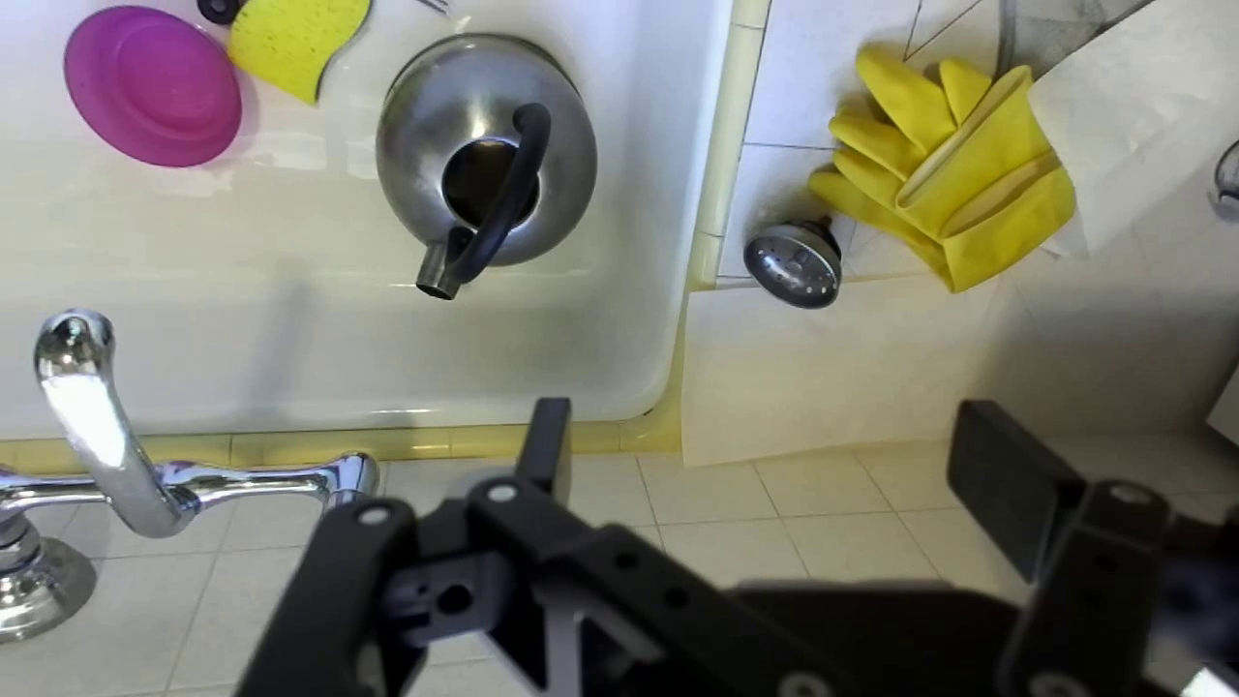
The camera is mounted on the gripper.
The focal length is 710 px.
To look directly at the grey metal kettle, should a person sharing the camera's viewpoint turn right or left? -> Left
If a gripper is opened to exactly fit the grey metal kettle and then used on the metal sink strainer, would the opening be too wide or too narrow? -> Too wide
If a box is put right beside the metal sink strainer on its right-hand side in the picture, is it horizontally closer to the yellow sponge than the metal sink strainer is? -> No
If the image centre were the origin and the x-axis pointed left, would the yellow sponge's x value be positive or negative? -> Positive
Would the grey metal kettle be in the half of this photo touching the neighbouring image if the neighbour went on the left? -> Yes
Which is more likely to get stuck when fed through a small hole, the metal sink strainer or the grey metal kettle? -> The grey metal kettle
